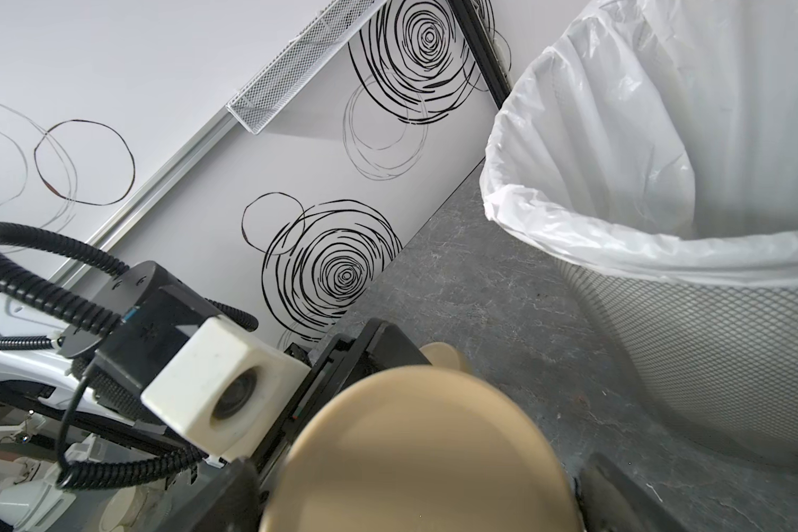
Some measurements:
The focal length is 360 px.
Tell me the distance from the camera to the lid at [424, 491]. No need to be exact.

0.09 m

